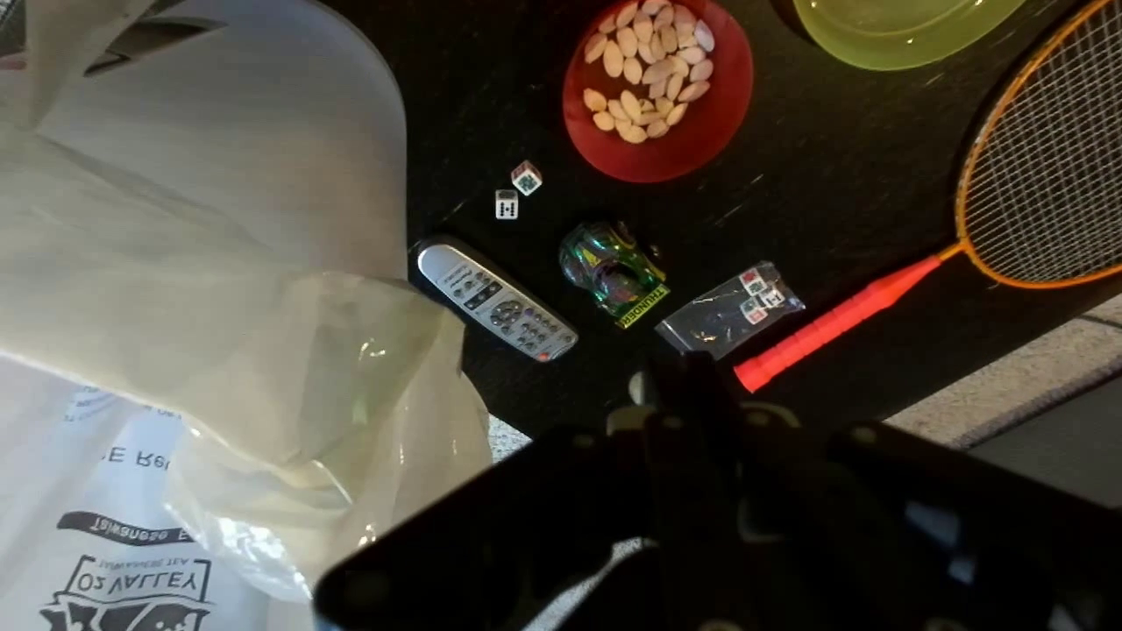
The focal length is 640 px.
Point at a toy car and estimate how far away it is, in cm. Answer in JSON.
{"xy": [610, 266], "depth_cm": 49.3}
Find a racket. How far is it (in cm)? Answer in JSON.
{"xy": [833, 325], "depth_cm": 59.4}
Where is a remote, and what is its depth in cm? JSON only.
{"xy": [500, 301], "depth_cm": 53.3}
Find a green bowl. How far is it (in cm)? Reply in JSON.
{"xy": [912, 45], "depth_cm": 44.2}
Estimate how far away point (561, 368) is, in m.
0.616
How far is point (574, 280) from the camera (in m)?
0.509
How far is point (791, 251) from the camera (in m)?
0.555
